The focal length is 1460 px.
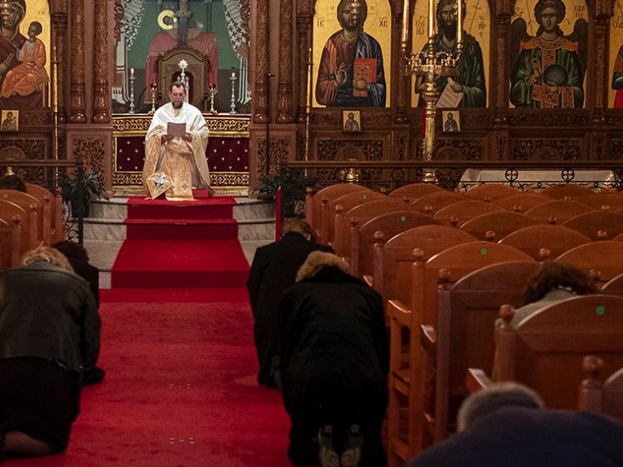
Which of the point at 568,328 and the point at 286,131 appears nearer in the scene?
the point at 568,328

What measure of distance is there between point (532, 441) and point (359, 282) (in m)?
4.88

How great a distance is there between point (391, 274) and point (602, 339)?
3337mm

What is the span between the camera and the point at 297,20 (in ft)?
69.6

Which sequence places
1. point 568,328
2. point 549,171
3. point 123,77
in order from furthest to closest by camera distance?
point 123,77 > point 549,171 > point 568,328

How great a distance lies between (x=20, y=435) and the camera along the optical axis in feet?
25.0

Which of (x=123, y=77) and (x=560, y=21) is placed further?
(x=123, y=77)

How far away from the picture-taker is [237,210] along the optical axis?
19437 mm

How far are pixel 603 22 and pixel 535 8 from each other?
0.97 meters

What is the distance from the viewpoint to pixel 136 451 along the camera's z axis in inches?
310

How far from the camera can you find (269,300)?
9.36 metres

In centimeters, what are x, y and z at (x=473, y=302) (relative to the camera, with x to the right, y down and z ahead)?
(70, 30, 647)

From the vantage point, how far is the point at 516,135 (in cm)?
2140

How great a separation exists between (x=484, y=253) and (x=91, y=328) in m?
2.27

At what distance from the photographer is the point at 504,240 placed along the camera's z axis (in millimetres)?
8044

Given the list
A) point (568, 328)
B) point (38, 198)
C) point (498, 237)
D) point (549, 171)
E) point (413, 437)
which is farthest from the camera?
point (549, 171)

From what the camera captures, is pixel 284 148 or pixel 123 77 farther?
pixel 123 77

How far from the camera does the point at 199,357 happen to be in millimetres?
10879

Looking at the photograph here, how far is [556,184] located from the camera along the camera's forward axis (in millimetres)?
16192

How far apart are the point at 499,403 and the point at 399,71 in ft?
59.6

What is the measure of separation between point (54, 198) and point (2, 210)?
131 inches

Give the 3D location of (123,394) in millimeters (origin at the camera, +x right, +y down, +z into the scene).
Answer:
(-1222, 1044, 9439)

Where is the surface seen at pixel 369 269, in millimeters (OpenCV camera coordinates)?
(376, 238, 9642)
